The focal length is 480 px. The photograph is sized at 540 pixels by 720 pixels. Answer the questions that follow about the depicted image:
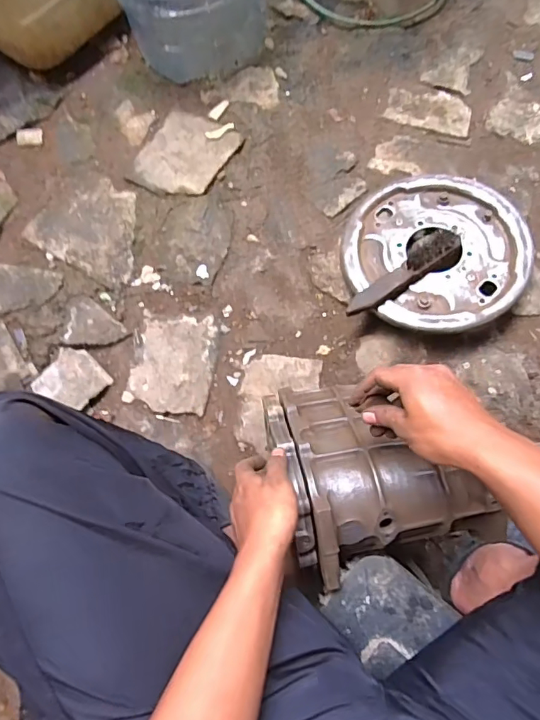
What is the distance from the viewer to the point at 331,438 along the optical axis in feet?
1.885

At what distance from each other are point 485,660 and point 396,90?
0.894 metres

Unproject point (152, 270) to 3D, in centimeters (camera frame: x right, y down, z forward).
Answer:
(-20.6, -15.8, 84.6)

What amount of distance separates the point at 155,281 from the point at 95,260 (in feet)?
0.349

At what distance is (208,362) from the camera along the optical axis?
0.813 m

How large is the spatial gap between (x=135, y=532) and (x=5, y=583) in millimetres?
96

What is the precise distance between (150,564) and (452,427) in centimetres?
27.1

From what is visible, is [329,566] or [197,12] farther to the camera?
[197,12]

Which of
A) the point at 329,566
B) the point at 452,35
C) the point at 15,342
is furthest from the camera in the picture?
the point at 452,35

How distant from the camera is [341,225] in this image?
847 millimetres

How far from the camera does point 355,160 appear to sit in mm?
873

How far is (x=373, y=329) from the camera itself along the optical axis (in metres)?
0.817

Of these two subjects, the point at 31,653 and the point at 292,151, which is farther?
the point at 292,151

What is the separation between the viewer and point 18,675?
1.186 ft

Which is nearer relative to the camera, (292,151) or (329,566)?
(329,566)

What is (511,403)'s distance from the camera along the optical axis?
2.531 feet

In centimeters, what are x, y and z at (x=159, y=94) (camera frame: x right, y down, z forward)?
(-20.8, -50.1, 90.9)

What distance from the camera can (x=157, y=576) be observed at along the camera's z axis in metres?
0.390

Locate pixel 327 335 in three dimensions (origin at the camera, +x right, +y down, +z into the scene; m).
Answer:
(0.098, -0.042, 0.823)

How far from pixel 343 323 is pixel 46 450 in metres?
0.552

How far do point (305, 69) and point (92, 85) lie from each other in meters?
0.405

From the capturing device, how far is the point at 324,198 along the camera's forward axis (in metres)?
0.862

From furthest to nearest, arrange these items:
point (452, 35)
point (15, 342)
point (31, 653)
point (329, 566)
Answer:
1. point (452, 35)
2. point (15, 342)
3. point (329, 566)
4. point (31, 653)
